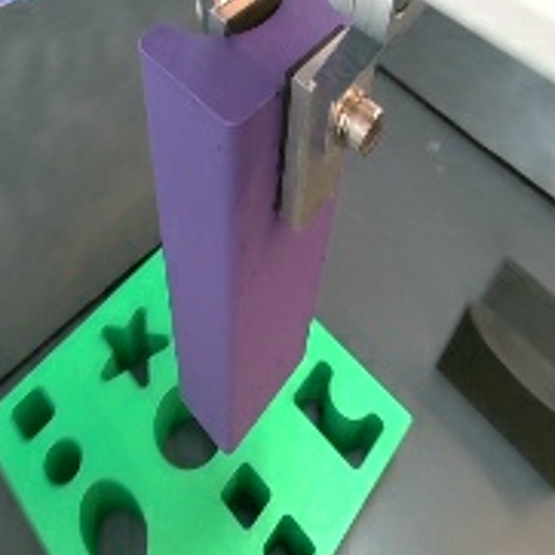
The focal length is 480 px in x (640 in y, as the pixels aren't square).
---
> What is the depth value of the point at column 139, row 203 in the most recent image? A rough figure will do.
50 cm.
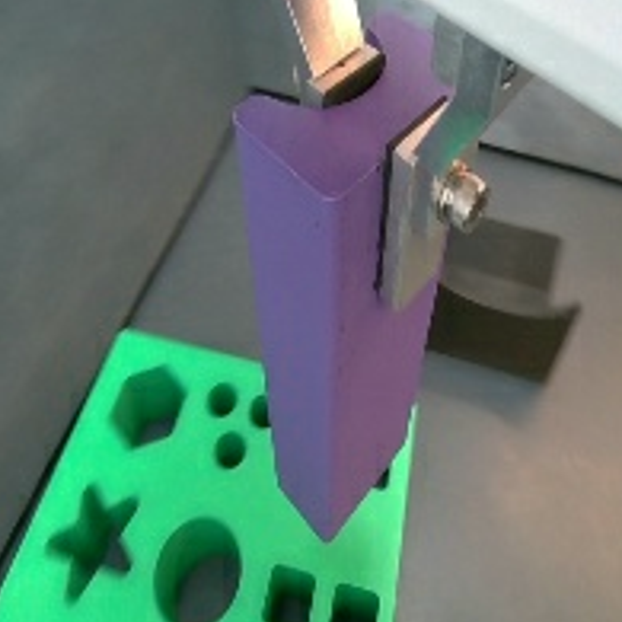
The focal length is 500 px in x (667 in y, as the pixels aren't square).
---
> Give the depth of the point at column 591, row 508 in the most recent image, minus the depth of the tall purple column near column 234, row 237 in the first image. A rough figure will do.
22 cm.
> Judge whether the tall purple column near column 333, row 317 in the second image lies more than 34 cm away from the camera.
No.
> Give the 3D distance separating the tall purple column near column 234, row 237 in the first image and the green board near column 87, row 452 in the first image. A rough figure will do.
26 cm.
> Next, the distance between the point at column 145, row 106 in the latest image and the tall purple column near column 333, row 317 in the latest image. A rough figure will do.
41 cm.
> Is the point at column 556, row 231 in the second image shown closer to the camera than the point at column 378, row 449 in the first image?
No.
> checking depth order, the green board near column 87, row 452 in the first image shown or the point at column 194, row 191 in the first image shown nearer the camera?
The point at column 194, row 191 in the first image shown.
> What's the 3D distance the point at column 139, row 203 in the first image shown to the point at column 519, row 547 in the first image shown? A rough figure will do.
41 cm.
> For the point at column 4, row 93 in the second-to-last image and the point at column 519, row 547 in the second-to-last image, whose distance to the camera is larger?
The point at column 4, row 93 in the second-to-last image.
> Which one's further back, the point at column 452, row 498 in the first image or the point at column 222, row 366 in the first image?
The point at column 452, row 498 in the first image.
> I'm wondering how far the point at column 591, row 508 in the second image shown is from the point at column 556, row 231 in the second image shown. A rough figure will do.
23 cm.
